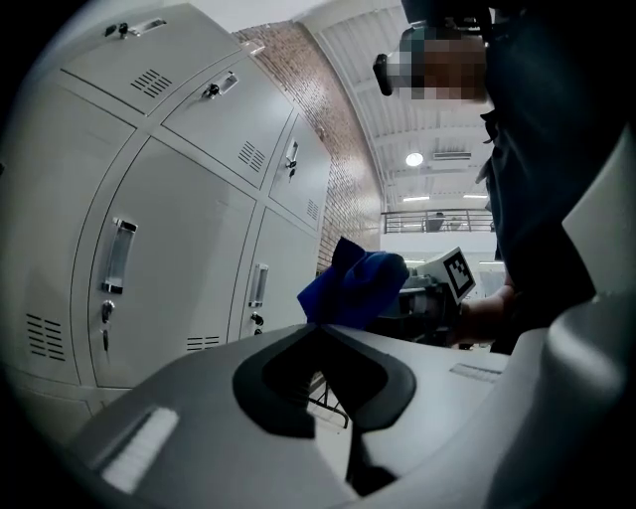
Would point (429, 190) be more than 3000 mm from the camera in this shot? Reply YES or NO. YES
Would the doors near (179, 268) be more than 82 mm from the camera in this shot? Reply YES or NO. YES
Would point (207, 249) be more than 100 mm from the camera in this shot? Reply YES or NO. YES
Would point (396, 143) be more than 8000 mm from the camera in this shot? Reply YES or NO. NO
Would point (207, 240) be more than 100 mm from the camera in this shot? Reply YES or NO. YES
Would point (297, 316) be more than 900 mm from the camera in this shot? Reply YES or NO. NO
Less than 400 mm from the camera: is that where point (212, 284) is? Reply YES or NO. YES
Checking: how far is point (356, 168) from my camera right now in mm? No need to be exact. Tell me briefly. The camera depth at point (356, 168) is 2733 mm.
